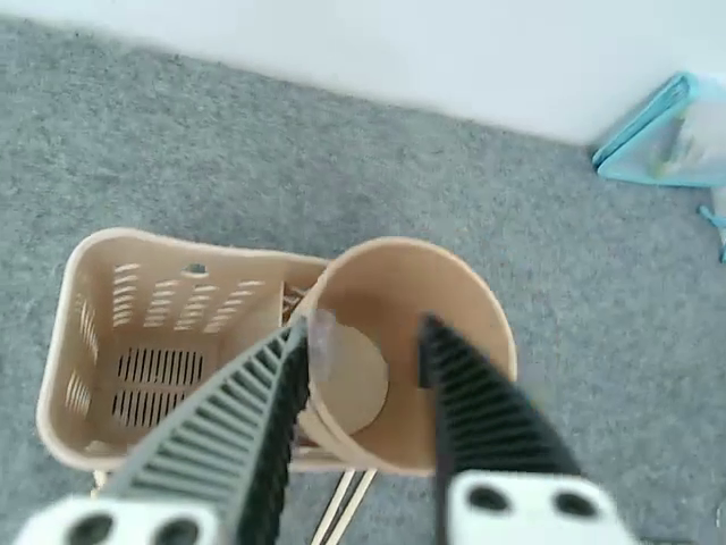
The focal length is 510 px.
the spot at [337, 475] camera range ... 12.2 inches.
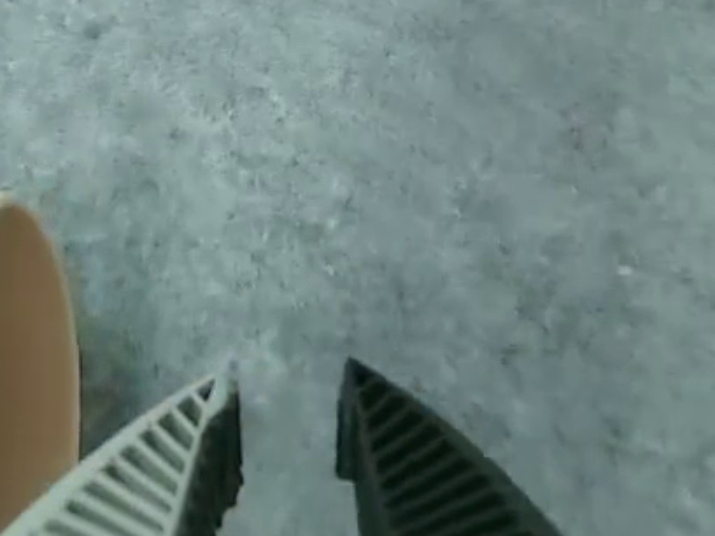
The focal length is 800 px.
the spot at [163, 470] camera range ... 4.1 inches.
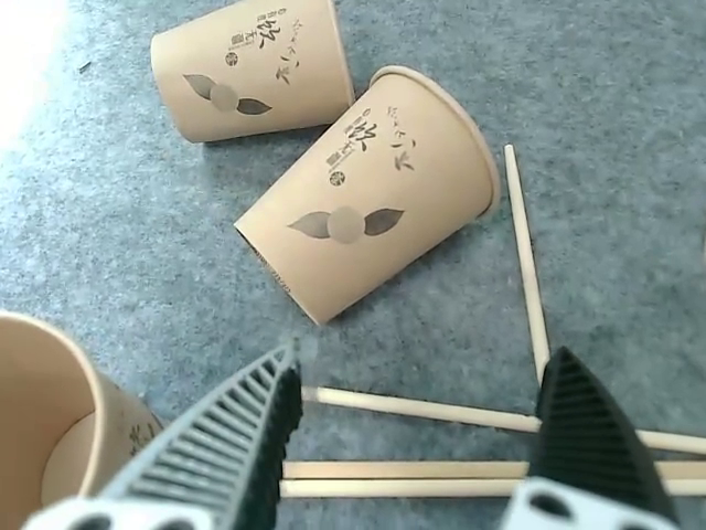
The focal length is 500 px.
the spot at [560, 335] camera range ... 8.0 inches.
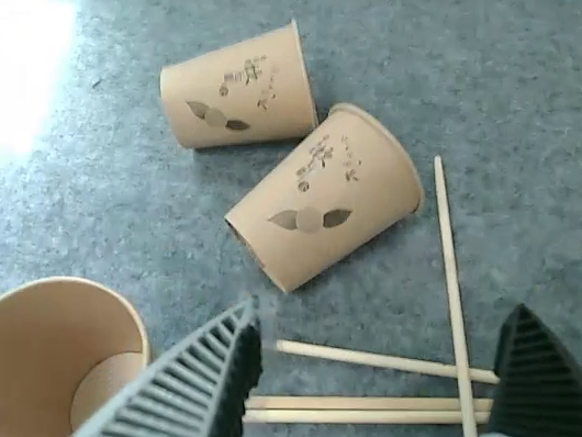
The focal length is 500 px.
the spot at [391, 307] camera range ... 10.1 inches.
